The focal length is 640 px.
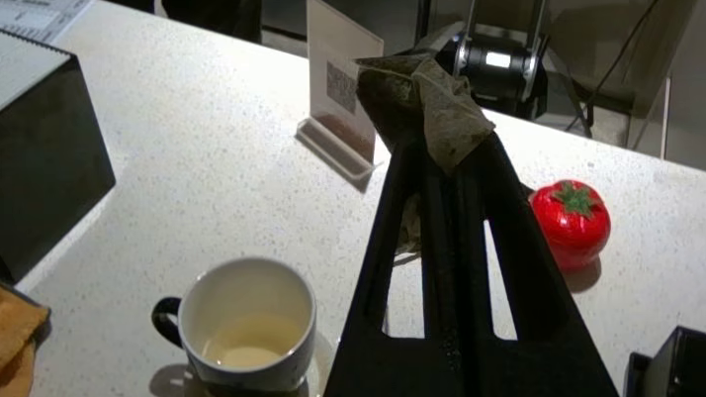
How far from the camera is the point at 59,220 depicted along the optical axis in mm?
576

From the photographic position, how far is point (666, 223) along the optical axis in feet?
1.94

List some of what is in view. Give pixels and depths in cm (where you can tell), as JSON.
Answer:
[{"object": "tea bag", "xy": [427, 103], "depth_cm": 11.4}, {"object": "little pale water", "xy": [243, 344]}]

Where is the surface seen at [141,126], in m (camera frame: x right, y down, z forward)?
(-0.226, -0.077, 0.685)

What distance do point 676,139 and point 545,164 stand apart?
62.1cm

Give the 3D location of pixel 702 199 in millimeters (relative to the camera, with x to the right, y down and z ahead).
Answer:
(349, 2, 611)

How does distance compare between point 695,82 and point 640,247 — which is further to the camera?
point 695,82

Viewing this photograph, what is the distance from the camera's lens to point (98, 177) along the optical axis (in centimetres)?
60.3

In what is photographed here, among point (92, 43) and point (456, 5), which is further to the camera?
point (456, 5)

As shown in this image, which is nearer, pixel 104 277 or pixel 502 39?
pixel 104 277

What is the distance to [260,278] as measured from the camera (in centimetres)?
45.4

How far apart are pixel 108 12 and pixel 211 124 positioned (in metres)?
0.27

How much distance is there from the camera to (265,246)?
1.906ft

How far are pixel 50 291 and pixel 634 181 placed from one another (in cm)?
55.4

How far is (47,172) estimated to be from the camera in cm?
54.2

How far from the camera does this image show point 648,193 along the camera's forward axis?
0.62 m

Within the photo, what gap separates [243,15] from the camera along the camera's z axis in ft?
3.80

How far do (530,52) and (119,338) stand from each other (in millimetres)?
1066
